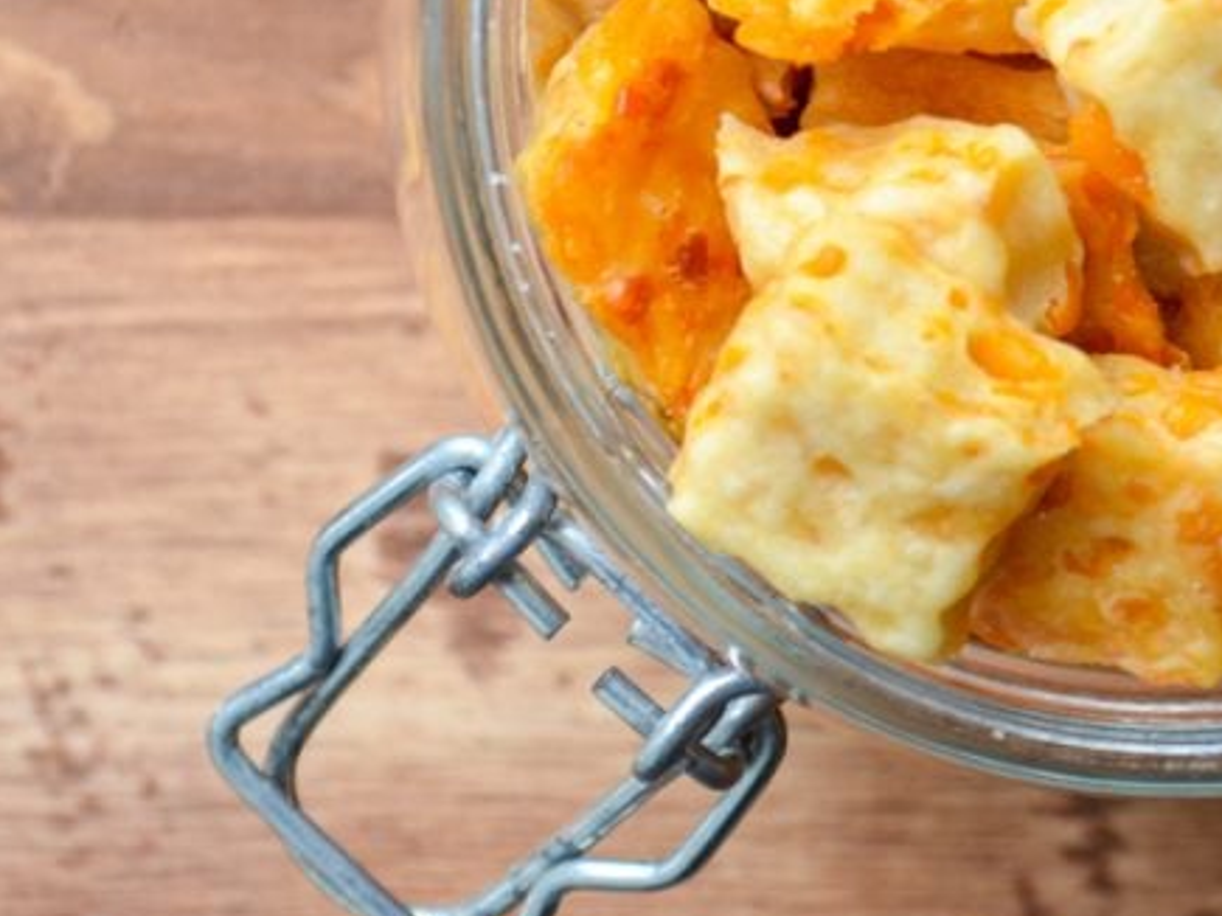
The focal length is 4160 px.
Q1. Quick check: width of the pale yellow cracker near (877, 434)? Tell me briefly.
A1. roughly 2.3 cm

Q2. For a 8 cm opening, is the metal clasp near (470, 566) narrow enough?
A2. Yes.

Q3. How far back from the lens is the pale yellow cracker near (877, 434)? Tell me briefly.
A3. It's roughly 27.2 cm from the lens.

